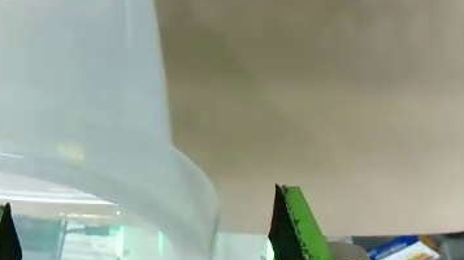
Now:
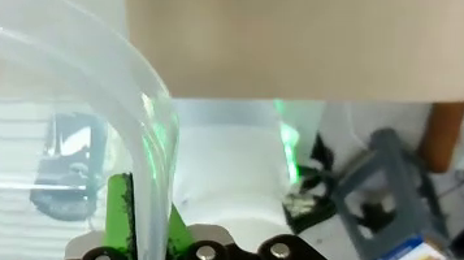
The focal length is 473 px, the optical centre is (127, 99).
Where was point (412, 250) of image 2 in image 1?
[407, 247]
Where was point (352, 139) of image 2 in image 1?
hidden
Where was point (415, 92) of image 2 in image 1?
[422, 226]
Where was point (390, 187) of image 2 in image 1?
hidden
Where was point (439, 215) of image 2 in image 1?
hidden
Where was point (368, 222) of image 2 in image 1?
hidden
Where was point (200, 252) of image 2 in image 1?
on the gripper
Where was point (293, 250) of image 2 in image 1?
on the gripper
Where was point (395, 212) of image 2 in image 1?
hidden
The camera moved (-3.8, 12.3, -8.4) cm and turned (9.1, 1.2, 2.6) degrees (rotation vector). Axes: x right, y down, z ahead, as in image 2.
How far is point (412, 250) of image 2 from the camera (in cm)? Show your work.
In image 1: (407, 247)
Lens distortion: too large to triangulate
Depth ≈ 119.3 cm
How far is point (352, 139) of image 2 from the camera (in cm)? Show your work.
In image 1: hidden, so can't triangulate
Depth ≈ 150.1 cm
